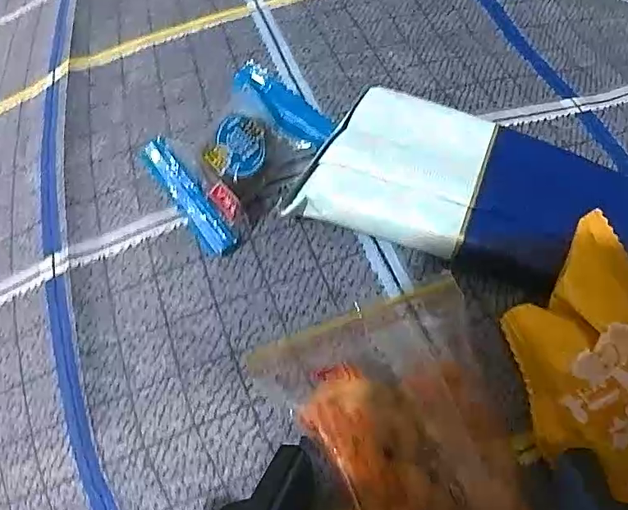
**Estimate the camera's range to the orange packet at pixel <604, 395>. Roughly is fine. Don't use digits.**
Nine centimetres.

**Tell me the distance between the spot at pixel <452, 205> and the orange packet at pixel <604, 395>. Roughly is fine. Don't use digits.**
Seven centimetres.

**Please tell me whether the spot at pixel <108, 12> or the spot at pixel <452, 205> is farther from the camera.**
The spot at pixel <108, 12>.

